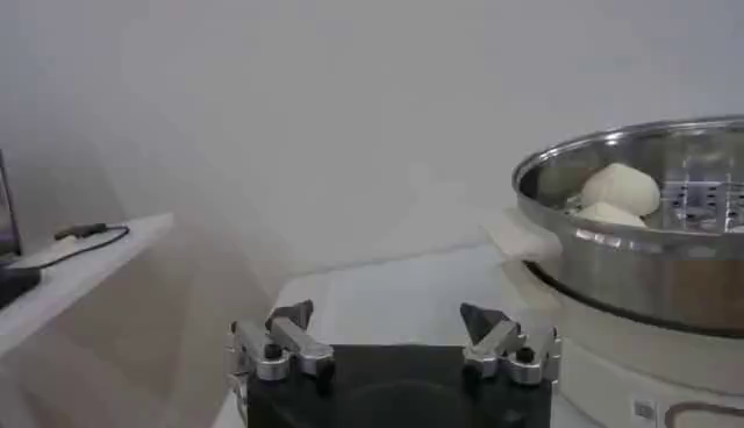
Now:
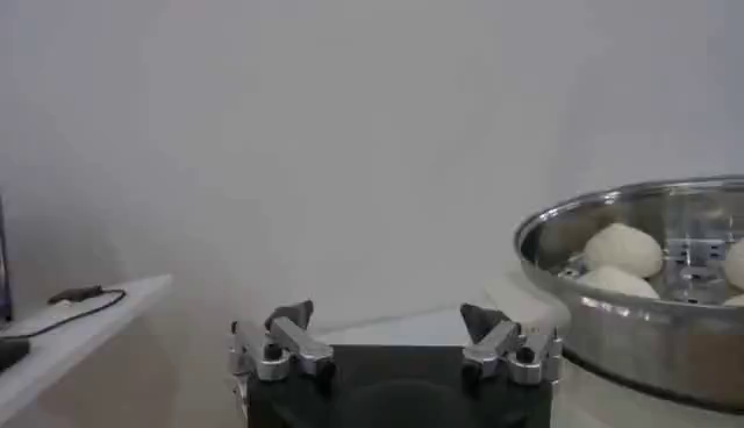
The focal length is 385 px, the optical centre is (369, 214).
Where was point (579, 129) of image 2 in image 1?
[588, 69]
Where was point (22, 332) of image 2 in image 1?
[31, 264]
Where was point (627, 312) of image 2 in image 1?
[619, 243]
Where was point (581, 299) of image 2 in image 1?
[576, 231]
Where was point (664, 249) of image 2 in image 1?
[662, 190]
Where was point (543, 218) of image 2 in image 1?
[543, 157]
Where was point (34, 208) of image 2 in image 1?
[29, 146]
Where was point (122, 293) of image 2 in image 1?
[126, 230]
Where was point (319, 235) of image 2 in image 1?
[318, 176]
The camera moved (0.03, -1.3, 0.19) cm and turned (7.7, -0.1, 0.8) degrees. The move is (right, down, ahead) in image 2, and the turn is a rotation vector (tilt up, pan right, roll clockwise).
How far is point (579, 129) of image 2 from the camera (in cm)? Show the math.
In image 1: (588, 69)
Lens distortion: small
With the camera's turn undone = (588, 69) rotated by (-7.7, 0.1, -0.8) degrees = (578, 123)
Shift in y = 123 - 129 = -6 px, too small to triangulate
Estimated depth ≈ 61.4 cm
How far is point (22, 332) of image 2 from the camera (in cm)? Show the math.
In image 1: (31, 264)
Lens distortion: small
With the camera's turn undone = (31, 264) rotated by (-7.7, 0.1, -0.8) degrees = (24, 323)
Shift in y = 323 - 332 = -9 px, too small to triangulate
Estimated depth ≈ 55.7 cm
